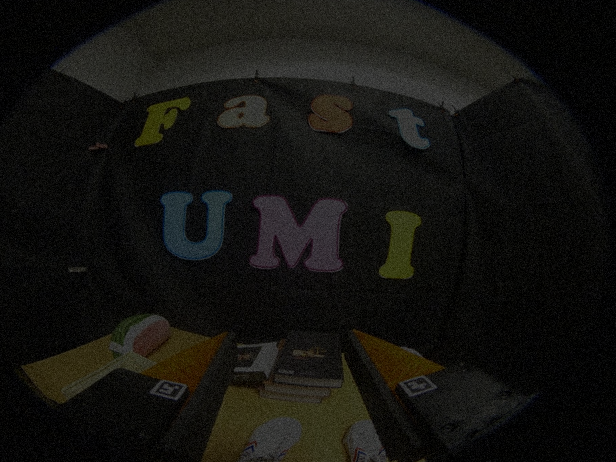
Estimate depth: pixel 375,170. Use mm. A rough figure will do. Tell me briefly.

The depth is 892 mm.

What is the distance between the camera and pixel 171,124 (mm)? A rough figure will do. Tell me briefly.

The depth is 870 mm.

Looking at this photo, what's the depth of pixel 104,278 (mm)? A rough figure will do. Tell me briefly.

It's 761 mm away.

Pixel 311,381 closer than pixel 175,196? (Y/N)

Y.

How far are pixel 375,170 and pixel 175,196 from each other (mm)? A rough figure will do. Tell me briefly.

Approximately 880 mm.

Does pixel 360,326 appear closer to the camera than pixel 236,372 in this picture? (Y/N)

N.

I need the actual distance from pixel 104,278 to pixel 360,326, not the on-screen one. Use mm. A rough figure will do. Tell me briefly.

I get 1299 mm.

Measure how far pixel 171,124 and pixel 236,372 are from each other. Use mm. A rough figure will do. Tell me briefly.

Around 1253 mm, point to point.

